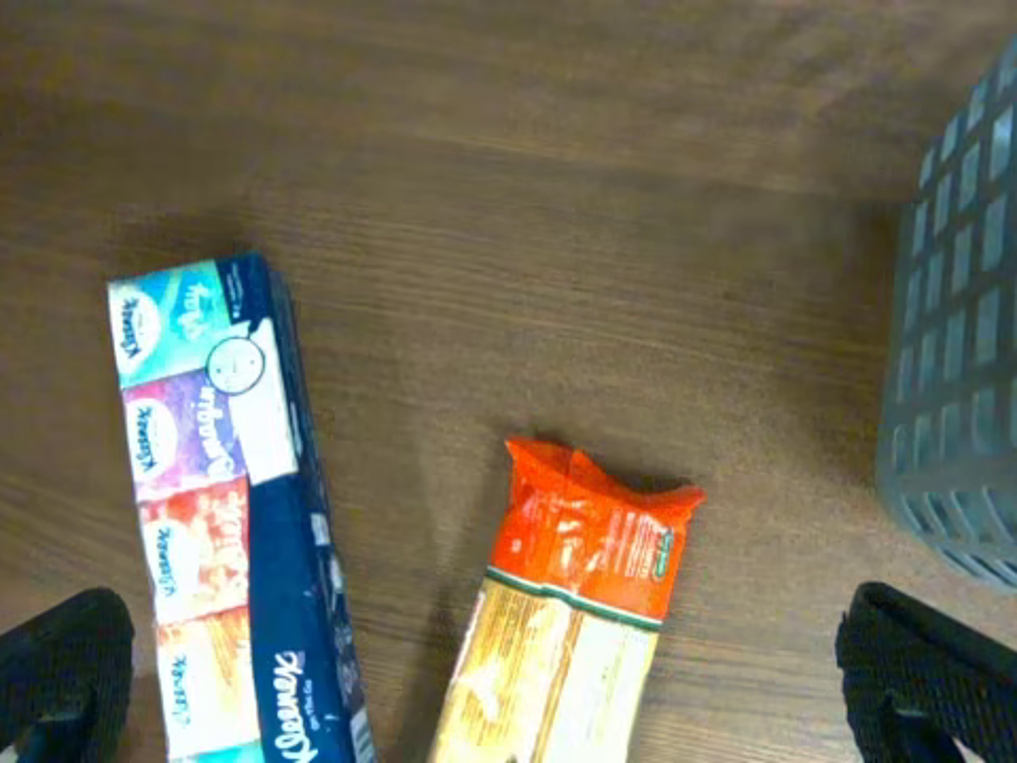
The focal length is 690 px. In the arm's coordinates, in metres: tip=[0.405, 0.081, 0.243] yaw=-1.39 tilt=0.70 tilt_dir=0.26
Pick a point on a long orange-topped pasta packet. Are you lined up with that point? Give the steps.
Long orange-topped pasta packet: at (573, 605)
Where the gripper would land if it went straight down: (533, 576)
Gap right in the picture ≈ 0.017 m
Gap up in the picture ≈ -0.011 m
Picture right, in the arm's axes = (cos(yaw), sin(yaw)) = (cos(-1.39), sin(-1.39)) = (0.180, -0.984)
Picture up, in the arm's axes = (-sin(yaw), cos(yaw)) = (0.984, 0.180)
Move = gap right × picture right + gap up × picture up = 0.017 × (0.180, -0.984) + (-0.011) × (0.984, 0.180) = (-0.008, -0.019) m
New position = tip + move = (0.405, 0.081) + (-0.008, -0.019) = (0.397, 0.062) m
Distance to move = √((-0.008)² + (-0.019)²) = 0.021 m
Lined up (within 0.02 m)? 0.021 ≥ 0.02, so no
